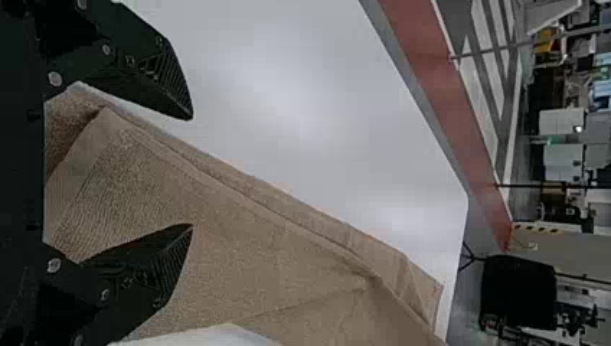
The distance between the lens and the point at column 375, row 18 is 2061mm.
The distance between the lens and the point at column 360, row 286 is 424mm.
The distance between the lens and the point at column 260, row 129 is 317mm.
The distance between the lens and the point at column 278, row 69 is 335mm.
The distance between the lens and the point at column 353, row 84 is 440mm.
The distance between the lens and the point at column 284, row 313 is 339mm.
